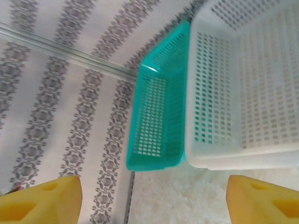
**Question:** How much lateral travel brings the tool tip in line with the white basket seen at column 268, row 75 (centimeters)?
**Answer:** right 21.7cm

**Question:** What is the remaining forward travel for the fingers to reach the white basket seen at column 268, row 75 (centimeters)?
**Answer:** roughly 33.1cm

